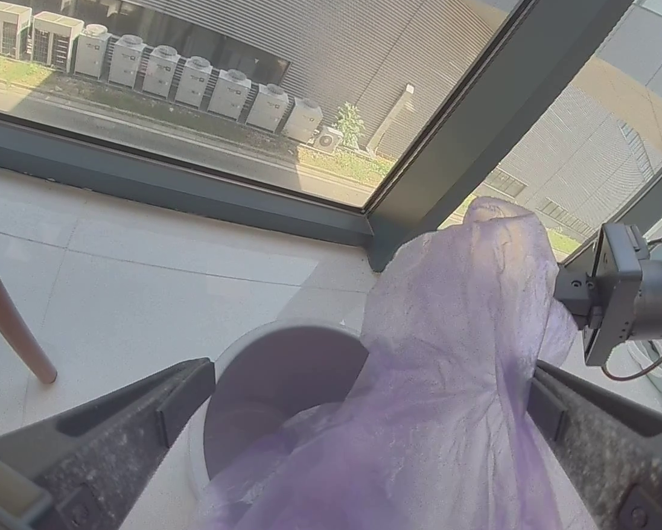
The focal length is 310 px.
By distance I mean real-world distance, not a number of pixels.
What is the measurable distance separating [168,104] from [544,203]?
4.005ft

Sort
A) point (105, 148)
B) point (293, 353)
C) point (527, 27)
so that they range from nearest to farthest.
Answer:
point (293, 353), point (527, 27), point (105, 148)

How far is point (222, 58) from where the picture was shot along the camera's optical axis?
468 millimetres

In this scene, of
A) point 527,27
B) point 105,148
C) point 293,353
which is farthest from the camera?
point 105,148

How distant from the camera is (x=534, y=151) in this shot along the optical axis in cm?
78.4

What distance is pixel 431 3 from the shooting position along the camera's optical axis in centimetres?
43.6

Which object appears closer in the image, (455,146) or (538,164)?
(455,146)

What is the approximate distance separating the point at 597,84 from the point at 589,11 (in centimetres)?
44.1

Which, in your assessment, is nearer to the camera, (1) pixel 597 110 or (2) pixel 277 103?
(2) pixel 277 103

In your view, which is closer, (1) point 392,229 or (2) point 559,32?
(2) point 559,32

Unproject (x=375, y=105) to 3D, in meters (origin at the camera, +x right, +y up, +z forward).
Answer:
(0.091, 0.330, 0.595)

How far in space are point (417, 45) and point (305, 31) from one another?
223mm

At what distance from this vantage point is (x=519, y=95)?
1.454 feet

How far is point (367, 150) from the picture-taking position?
0.680 meters

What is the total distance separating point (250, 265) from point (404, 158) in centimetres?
41.7

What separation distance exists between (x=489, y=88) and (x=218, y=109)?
0.532m

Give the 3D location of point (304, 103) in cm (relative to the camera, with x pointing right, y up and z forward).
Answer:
(-5.6, 31.8, 56.9)

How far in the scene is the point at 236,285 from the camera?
1.839ft

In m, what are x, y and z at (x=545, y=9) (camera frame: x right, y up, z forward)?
(0.394, 0.452, 0.373)

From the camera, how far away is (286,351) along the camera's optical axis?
1.074ft

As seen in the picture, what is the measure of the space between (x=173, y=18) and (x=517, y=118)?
0.628 m

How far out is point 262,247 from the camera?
0.644m

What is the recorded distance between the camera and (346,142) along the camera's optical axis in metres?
0.657
